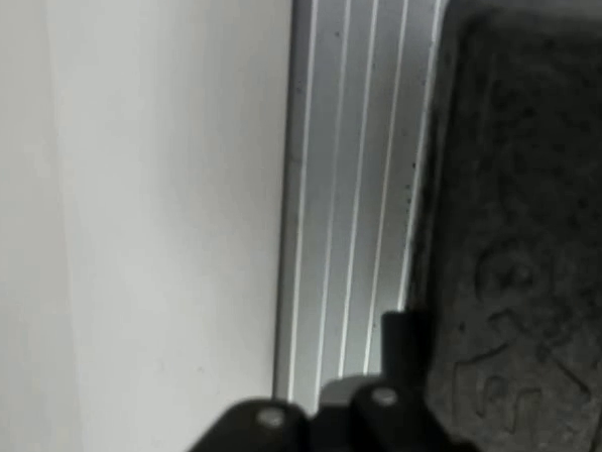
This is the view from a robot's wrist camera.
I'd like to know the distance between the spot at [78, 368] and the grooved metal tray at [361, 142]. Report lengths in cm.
34.5 cm
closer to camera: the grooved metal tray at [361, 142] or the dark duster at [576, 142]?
the dark duster
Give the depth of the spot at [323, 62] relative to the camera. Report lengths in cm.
19.5 cm
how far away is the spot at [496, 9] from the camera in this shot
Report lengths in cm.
12.8 cm
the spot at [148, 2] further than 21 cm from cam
yes
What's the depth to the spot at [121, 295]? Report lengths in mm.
427 mm
